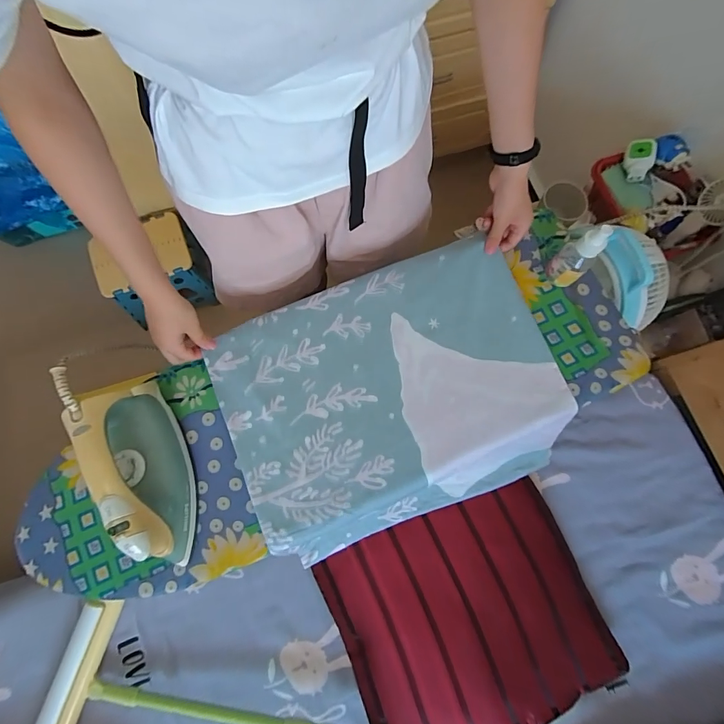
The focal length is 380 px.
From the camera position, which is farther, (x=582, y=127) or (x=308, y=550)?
(x=582, y=127)

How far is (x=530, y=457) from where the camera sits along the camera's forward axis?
2.085 feet

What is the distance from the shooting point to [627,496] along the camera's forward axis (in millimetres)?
725

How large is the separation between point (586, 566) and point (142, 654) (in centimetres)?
79.9

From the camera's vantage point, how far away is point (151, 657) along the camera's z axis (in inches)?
25.67

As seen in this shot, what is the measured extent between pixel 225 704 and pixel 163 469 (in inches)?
18.04

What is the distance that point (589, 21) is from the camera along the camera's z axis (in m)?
0.776

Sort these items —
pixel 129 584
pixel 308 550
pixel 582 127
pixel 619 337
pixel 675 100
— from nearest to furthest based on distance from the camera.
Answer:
pixel 129 584
pixel 619 337
pixel 308 550
pixel 675 100
pixel 582 127

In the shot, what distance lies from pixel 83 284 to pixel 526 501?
2.206 metres

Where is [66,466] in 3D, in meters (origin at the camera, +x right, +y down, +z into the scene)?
(-0.414, 0.146, 0.538)

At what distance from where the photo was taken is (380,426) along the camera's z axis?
0.538m

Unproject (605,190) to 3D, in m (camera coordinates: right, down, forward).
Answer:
(0.507, -0.357, 0.799)

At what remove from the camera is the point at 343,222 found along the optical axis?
0.545 metres

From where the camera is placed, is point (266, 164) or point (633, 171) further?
point (633, 171)

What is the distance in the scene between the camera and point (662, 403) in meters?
0.729

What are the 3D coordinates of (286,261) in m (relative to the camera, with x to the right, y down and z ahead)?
(-0.112, -0.150, 0.572)

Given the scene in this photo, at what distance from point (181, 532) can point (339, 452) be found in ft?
0.722

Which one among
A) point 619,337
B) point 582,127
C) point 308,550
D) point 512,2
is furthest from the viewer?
point 582,127

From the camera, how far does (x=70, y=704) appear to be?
0.613 m

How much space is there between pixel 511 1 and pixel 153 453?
628 mm

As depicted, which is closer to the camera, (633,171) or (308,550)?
(308,550)

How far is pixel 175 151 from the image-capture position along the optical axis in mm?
400

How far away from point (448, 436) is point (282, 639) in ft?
1.573
